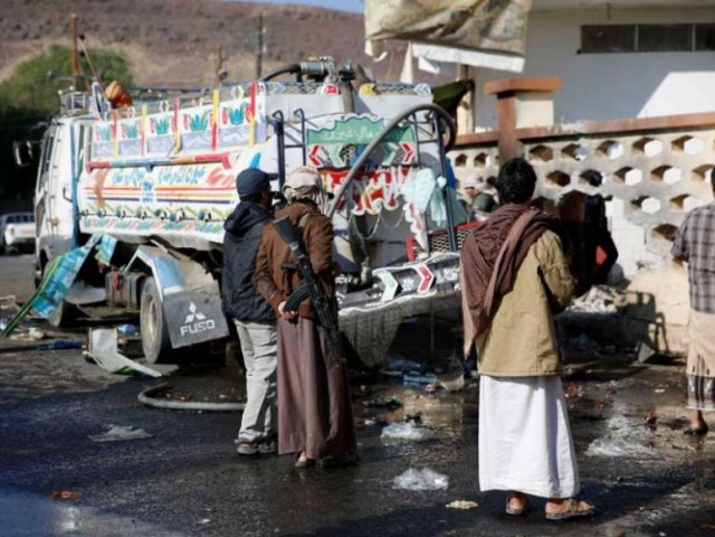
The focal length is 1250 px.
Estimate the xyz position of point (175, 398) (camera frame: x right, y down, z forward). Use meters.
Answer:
(-1.49, 1.07, 10.23)

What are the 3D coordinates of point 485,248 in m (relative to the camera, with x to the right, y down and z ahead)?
(0.63, -0.10, 6.12)

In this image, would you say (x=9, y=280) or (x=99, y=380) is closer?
(x=99, y=380)

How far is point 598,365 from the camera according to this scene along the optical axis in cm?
1125

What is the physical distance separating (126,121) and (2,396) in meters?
4.24

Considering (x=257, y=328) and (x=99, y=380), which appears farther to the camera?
(x=99, y=380)

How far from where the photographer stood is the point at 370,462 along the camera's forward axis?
24.8ft

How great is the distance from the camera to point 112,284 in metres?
14.1

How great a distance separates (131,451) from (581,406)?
342 centimetres

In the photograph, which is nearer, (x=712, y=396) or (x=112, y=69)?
(x=712, y=396)

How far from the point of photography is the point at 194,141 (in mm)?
11748

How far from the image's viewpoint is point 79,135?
15448 mm

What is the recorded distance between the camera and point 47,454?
8097 mm

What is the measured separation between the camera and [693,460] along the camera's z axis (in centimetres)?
750

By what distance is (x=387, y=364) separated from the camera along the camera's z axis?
1119cm

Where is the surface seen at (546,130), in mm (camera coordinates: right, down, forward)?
(1882, -1371, 12426)

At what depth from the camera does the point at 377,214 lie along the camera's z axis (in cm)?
1068

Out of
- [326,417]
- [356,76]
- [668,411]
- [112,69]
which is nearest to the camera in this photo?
[326,417]

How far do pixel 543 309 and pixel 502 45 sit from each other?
9.96 meters

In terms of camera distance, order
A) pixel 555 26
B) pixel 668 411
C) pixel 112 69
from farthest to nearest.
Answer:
1. pixel 112 69
2. pixel 555 26
3. pixel 668 411

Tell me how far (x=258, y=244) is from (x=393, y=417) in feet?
6.47

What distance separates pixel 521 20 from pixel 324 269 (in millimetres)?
8911

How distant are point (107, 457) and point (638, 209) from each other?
234 inches
